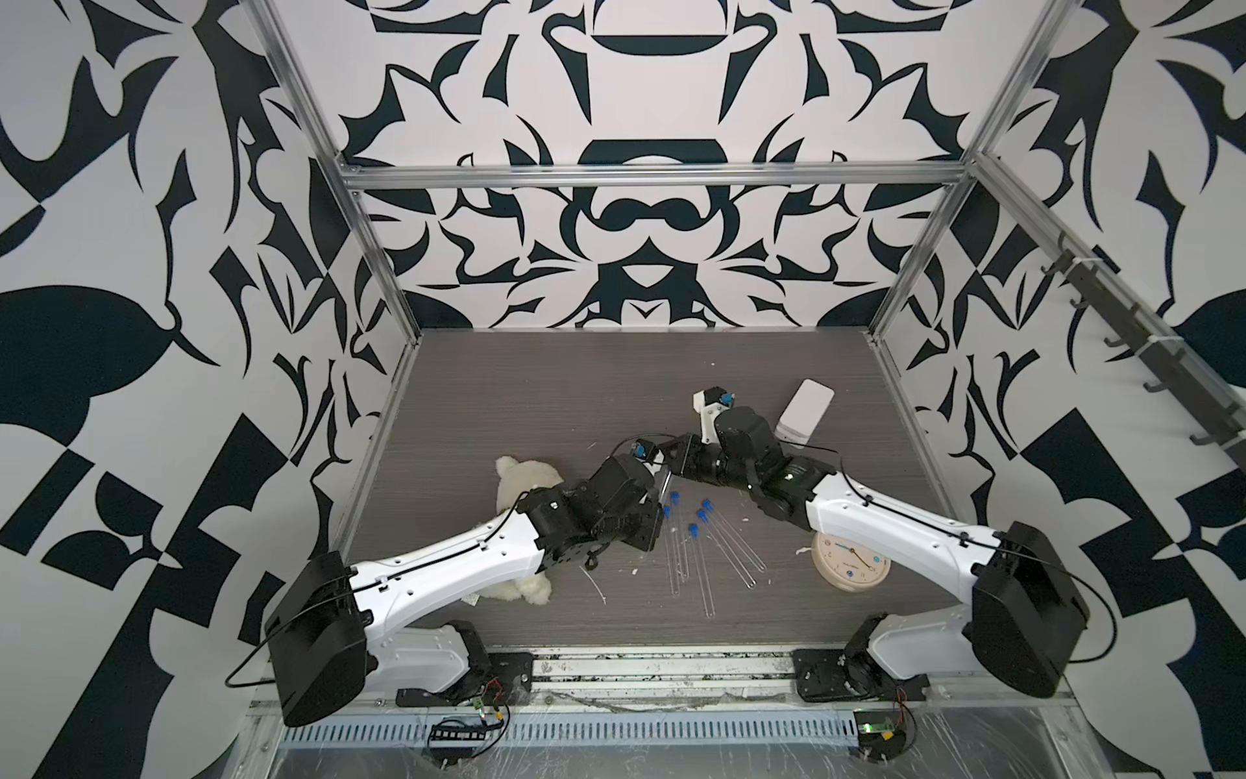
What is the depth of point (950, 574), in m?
0.462
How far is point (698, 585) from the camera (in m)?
0.844
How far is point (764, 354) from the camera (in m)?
1.228
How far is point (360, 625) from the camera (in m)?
0.408
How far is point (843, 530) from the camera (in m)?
0.558
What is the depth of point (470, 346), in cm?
125.2
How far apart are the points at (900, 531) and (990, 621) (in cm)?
9.9
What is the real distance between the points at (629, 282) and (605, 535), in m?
0.691
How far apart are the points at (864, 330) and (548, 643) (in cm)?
103.7
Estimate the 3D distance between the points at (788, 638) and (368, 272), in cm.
110.0
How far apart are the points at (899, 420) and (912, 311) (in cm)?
27.3
